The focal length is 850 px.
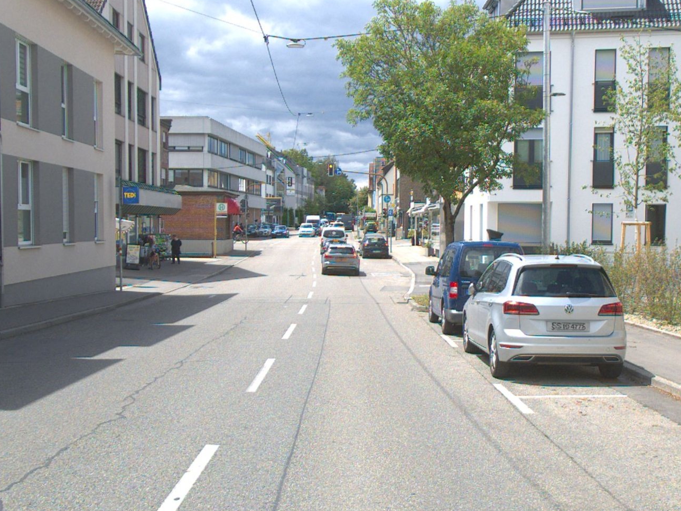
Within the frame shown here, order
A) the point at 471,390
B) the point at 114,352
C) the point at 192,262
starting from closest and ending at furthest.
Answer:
the point at 471,390 → the point at 114,352 → the point at 192,262

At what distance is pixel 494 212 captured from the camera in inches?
1417

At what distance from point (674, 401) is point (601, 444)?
2424mm

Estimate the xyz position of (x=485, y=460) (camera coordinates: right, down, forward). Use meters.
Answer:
(1.18, 1.58, 6.85)

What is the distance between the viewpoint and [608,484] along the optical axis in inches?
236

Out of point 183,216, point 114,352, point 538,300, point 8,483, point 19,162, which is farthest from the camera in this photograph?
point 183,216

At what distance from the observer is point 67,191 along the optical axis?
1009 inches

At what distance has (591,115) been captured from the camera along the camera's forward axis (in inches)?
1350

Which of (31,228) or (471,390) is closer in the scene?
(471,390)

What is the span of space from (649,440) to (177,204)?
45.0 meters

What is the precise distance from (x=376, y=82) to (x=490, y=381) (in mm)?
13738

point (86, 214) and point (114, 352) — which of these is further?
point (86, 214)

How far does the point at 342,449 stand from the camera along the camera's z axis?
6.93 m

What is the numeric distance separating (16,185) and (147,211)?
23314 mm

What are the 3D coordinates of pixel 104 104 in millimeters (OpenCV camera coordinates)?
(-7883, -4808, 28850)

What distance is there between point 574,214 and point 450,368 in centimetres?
2419

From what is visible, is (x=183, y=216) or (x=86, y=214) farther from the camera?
(x=183, y=216)

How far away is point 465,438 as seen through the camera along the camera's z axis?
7553 millimetres

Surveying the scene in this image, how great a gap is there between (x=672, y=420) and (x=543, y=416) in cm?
127

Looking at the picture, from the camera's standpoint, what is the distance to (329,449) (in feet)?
22.8

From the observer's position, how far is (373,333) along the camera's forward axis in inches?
653

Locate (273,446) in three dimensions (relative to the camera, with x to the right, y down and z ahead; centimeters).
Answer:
(-55, 152, 711)

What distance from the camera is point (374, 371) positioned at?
11.7 metres
